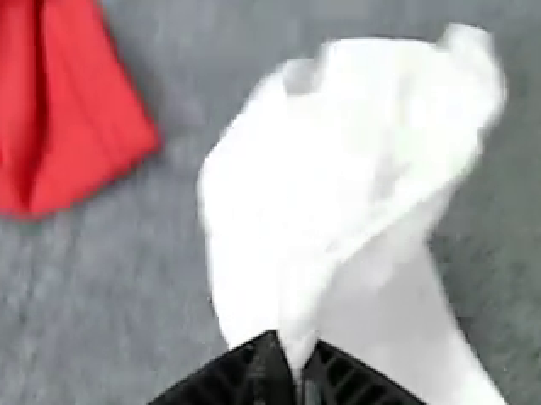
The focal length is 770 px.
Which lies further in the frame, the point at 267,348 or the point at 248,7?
the point at 248,7

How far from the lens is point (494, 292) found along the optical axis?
281mm

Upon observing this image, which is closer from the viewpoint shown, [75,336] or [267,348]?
[267,348]

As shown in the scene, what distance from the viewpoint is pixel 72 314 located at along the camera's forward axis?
11.06 inches

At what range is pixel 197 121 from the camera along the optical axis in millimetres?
277

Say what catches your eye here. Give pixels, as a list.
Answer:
- white shirt (341,168)

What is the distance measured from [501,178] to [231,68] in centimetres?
10.6

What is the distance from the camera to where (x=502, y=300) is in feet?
0.924

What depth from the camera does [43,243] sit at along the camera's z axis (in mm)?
279

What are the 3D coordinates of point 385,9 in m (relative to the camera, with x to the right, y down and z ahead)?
(0.041, -0.069, 0.274)

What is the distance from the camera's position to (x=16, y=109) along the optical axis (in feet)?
0.864

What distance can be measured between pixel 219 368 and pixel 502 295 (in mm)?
187

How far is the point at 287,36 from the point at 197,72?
3.4 cm

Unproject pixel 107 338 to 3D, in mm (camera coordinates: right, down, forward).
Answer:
(-59, 49, 281)

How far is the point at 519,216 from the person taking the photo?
0.917 ft

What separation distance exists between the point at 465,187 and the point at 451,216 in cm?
1.2

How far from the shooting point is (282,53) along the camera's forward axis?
275 millimetres
